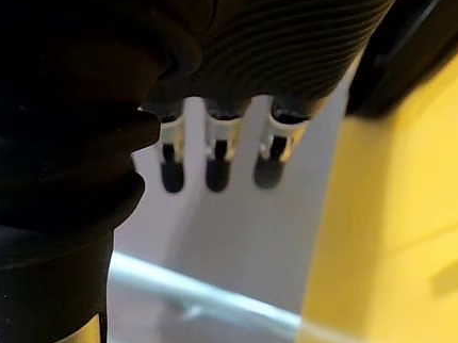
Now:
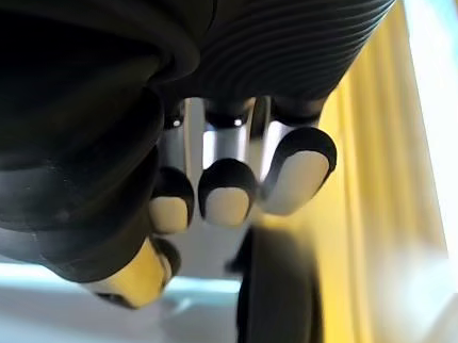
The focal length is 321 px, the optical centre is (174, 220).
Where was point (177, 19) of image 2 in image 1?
on the gripper
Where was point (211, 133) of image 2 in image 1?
moved
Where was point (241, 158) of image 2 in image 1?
moved
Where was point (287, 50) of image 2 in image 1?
on the gripper
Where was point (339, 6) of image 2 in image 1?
on the gripper
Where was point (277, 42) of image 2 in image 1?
on the gripper
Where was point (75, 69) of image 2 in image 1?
on the gripper
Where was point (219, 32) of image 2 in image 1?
on the gripper
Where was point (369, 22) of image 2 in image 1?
on the gripper
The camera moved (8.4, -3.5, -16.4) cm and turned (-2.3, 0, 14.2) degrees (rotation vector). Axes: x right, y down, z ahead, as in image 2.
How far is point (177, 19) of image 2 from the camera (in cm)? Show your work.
In image 1: it moves with the camera, so can't triangulate
Estimated depth ≈ 5.7 cm
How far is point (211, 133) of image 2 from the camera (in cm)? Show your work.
In image 1: it moved, so can't triangulate
Estimated depth ≈ 12.5 cm
